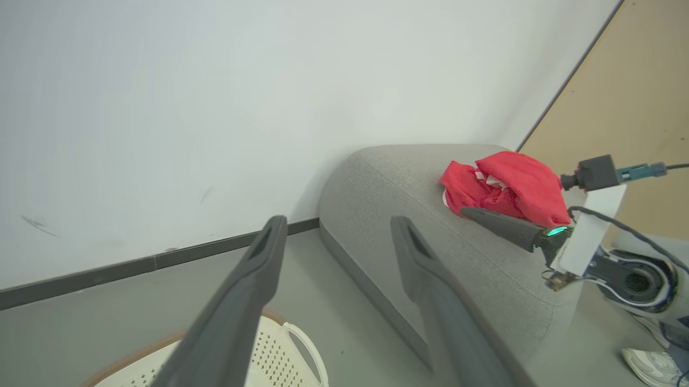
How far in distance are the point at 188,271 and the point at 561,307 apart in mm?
689

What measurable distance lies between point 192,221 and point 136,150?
19.5 cm

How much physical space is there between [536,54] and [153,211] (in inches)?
50.87

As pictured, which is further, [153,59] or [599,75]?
[599,75]

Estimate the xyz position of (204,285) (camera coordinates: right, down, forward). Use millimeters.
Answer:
(-287, 210, 543)

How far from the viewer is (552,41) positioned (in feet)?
3.160

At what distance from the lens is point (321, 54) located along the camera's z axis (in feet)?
1.545

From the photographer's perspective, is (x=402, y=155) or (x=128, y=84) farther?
(x=402, y=155)

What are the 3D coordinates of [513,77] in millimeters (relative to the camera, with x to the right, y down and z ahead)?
(642, -403, 966)

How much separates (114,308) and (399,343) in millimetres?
567

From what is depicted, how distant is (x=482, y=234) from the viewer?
17.87 inches

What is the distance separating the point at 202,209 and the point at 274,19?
37.6cm

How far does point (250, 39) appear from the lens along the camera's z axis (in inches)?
15.19

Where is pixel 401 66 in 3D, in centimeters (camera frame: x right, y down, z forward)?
(13.8, -27.7, 61.4)

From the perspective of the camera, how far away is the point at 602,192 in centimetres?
30.3

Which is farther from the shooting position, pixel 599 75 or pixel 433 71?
pixel 599 75

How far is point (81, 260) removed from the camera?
0.437 metres

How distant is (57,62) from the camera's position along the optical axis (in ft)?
0.899

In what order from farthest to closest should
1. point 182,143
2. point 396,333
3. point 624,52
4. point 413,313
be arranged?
point 624,52 > point 396,333 > point 413,313 > point 182,143

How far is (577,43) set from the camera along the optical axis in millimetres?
1108

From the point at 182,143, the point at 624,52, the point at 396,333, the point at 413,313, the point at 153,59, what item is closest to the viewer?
the point at 153,59

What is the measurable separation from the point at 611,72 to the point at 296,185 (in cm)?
156.9

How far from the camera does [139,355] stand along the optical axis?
296 millimetres
